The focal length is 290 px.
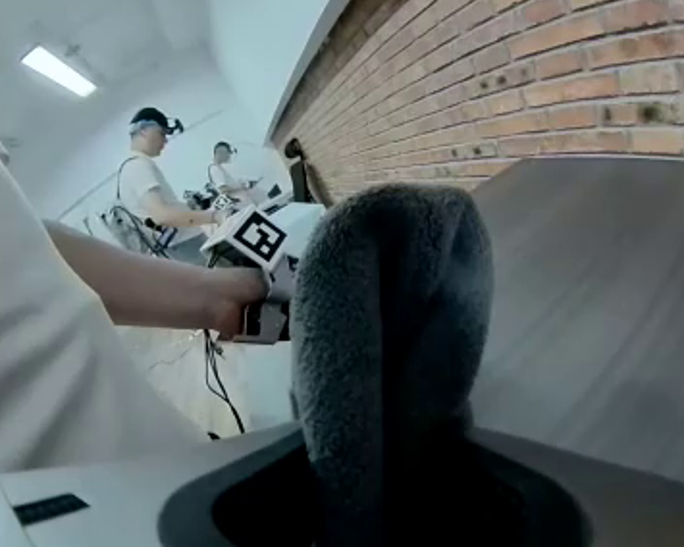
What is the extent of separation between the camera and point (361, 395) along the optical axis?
0.229ft

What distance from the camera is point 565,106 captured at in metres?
0.485

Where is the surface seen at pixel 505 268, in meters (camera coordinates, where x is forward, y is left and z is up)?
(0.341, -0.211, 0.007)

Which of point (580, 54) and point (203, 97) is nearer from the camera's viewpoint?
point (580, 54)

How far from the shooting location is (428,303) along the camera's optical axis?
0.258ft

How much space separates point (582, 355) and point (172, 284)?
1.335ft

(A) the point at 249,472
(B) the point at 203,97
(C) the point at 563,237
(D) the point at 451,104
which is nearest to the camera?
(A) the point at 249,472

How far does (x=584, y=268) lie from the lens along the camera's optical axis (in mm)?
265

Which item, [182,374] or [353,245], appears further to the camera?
[182,374]

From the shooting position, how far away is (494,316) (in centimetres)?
28.6

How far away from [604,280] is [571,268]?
4.4cm

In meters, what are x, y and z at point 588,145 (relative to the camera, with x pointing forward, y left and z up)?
(0.482, -0.534, 0.294)

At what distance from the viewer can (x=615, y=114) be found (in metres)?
0.391

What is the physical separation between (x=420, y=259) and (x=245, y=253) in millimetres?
293

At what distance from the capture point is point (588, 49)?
0.365 m

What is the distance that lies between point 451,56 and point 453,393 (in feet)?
3.081

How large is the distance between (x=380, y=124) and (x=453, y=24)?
0.647m

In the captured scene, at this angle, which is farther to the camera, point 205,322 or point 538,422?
point 205,322

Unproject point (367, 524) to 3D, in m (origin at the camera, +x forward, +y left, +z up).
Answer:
(0.066, -0.005, -0.070)

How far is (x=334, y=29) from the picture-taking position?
109.8 cm

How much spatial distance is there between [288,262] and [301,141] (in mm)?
2496

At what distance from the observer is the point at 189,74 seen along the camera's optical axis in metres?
3.269

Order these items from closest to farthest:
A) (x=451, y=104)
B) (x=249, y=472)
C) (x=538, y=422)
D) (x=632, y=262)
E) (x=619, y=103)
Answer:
1. (x=249, y=472)
2. (x=538, y=422)
3. (x=632, y=262)
4. (x=619, y=103)
5. (x=451, y=104)
